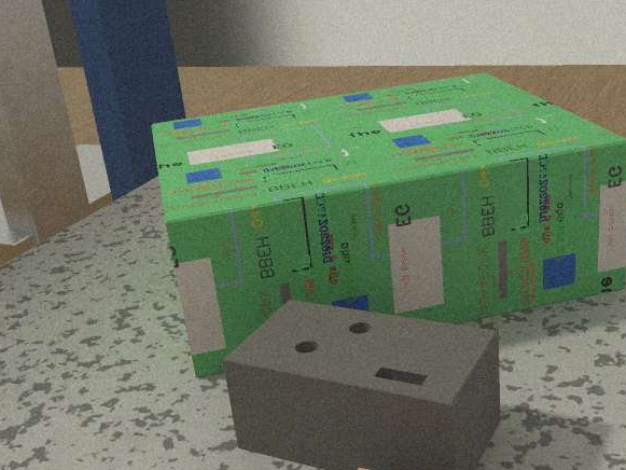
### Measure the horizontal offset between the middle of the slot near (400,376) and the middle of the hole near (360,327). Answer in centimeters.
3 centimeters.

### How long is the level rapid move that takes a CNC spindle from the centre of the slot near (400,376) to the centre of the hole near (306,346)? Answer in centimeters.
3 centimeters.

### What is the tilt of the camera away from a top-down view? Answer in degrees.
67 degrees.

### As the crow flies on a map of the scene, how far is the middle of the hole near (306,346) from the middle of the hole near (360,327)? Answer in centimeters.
2 centimeters.

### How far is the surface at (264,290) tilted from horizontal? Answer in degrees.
90 degrees.

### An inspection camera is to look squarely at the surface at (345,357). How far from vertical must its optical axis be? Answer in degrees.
0 degrees.

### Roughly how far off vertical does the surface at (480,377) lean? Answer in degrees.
0 degrees.

